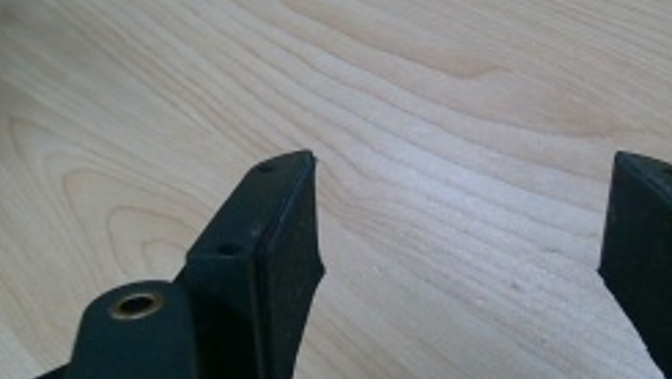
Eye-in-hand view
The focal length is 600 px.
Along the viewing direction, how far away is the point at (549, 146)?
approximately 190 mm
Along the viewing direction, how far away is the point at (1, 199)?
approximately 234 mm
Along the viewing direction, how far away is the point at (165, 75)?
approximately 252 mm
Along the viewing direction, how far away is the point at (407, 155)?
approximately 202 mm
Along the viewing direction, how far away is the point at (560, 75)?
approximately 206 mm
Along the viewing direction, how far away is the point at (506, 322)?
approximately 162 mm
camera to the point at (146, 267) distance pls
approximately 201 mm
